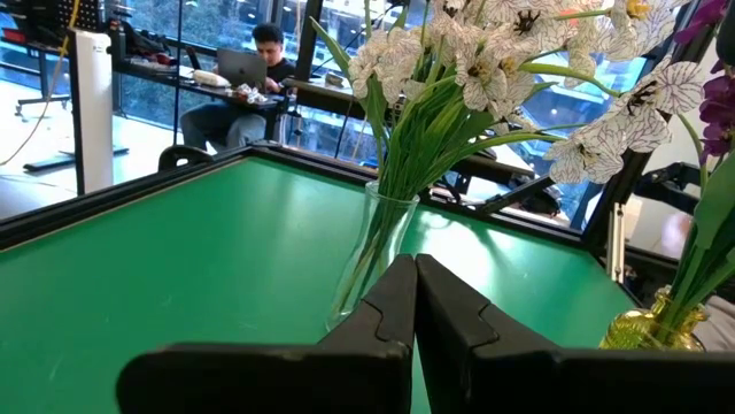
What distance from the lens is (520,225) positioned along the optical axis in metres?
0.77

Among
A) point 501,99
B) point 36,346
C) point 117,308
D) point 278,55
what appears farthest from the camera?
point 278,55

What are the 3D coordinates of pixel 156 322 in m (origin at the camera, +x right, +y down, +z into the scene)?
(-0.186, 0.096, 0.320)

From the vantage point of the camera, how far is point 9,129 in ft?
9.21

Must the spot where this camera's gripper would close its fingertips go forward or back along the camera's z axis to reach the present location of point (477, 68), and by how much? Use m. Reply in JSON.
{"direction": "forward", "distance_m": 0.067}

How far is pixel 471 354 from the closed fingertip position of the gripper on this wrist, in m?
0.05

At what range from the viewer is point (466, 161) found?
1090 millimetres

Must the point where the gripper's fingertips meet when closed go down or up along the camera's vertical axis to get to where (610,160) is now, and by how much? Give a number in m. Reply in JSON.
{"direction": "up", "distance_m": 0.039}

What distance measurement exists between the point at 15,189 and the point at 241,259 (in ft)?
8.36

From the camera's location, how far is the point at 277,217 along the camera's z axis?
565 mm

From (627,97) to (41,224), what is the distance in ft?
1.67

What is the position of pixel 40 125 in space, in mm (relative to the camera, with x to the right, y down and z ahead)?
(-2682, -690, 2987)

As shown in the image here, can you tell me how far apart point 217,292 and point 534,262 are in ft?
1.70

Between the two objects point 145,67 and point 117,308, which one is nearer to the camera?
point 117,308

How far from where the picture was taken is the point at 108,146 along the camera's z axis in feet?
6.77

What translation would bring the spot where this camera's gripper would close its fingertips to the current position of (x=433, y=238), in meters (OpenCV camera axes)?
(0.096, 0.028, 0.530)

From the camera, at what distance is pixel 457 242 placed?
648mm

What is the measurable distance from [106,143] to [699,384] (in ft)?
8.33

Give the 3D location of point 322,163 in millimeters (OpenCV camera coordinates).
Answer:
(-111, -106, 837)

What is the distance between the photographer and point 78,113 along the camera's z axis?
1.92 metres

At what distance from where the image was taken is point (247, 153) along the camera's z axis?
31.43 inches

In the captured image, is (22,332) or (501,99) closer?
(501,99)

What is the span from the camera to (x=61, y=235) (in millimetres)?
397

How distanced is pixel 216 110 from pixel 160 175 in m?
2.04

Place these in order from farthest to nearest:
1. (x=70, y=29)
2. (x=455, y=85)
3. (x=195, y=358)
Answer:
(x=70, y=29) → (x=455, y=85) → (x=195, y=358)

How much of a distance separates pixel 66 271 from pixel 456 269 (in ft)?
1.53

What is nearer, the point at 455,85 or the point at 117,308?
the point at 455,85
